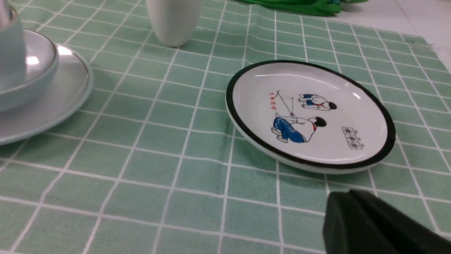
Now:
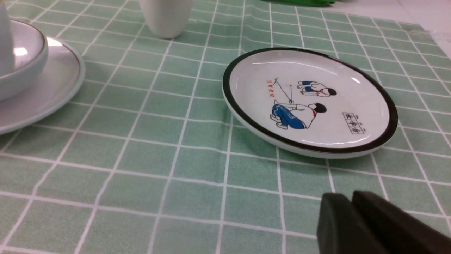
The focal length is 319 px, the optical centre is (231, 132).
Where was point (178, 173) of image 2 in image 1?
[181, 184]
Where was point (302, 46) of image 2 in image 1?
[305, 57]
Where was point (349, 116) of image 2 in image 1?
[348, 131]
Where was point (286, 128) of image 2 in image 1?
[286, 141]
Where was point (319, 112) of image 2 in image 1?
[319, 125]
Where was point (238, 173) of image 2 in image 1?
[238, 184]
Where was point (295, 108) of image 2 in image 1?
[296, 121]
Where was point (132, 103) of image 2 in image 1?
[138, 112]
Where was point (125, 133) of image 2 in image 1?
[130, 143]
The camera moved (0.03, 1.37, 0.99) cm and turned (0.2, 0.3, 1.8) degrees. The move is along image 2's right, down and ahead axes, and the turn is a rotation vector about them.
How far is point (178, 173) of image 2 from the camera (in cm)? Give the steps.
In image 1: (181, 184)
Lens distortion: small
Without the rotation = (181, 184) rotated by (-0.2, -0.3, -1.8) degrees = (181, 187)
Disparity in y = 187 - 173 = 14 px
Pixels from centre = 187 - 132 = 55 px
Depth = (focal length * move down - pixels from centre * move ahead) / disparity = (319 * 1.37 - 55 * 0.99) / 14 = (437.03 - 54.45) / 14 = 382.58 / 14 = 27.3 cm
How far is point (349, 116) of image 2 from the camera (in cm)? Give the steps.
In image 1: (348, 131)
Lens distortion: small
Without the rotation = (348, 131) rotated by (-0.2, -0.3, -1.8) degrees = (346, 128)
Disparity in y = 128 - 116 = 12 px
Pixels from centre = 128 - 132 = -4 px
Depth = (focal length * move down - pixels from centre * move ahead) / disparity = (319 * 1.37 - (-4) * 0.99) / 12 = (437.03 - (-3.96)) / 12 = 440.99 / 12 = 36.7 cm
